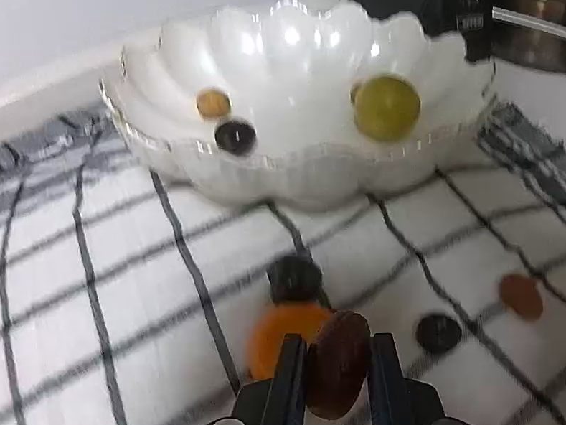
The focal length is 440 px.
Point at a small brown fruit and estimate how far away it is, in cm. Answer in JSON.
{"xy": [336, 372], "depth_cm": 11.4}
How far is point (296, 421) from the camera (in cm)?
8.7
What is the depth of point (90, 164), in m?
0.312
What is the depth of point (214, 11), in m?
0.421
